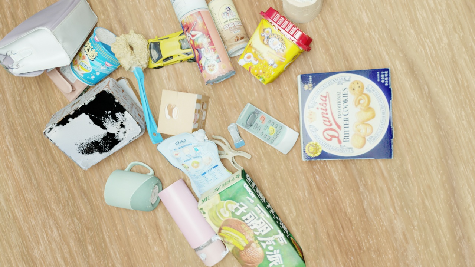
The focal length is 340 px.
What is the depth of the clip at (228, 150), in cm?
75.0
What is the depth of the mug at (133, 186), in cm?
78.3
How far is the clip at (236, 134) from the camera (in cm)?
76.2
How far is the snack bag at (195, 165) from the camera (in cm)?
72.0
